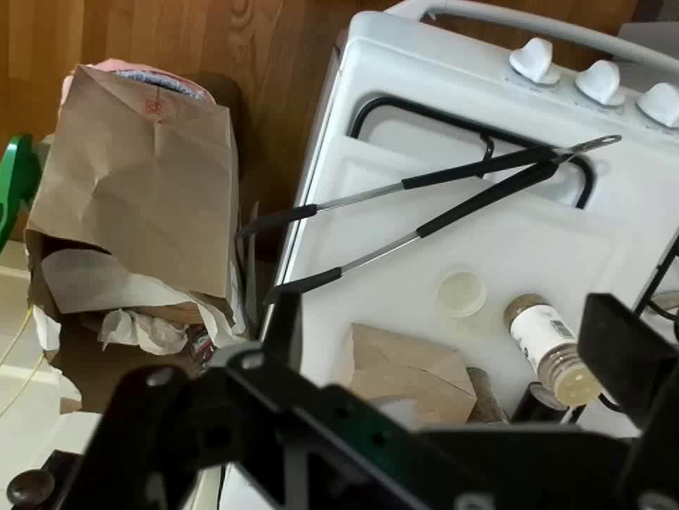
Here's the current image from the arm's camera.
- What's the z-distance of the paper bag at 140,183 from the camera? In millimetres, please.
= 599
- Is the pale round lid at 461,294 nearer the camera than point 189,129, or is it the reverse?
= pale round lid at 461,294
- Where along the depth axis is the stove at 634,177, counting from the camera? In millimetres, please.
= 474
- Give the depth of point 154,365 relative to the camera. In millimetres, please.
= 799
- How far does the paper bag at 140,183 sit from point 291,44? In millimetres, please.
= 768
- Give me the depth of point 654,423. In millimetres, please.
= 88
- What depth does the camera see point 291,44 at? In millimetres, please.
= 1234
